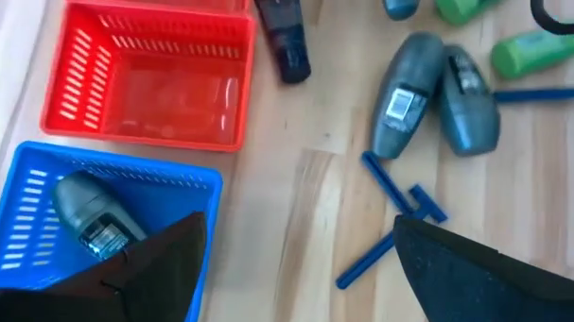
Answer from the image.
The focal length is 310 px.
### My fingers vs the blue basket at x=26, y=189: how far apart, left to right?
19.9 centimeters to the left

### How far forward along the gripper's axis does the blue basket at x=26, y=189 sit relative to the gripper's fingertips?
11.4 centimeters

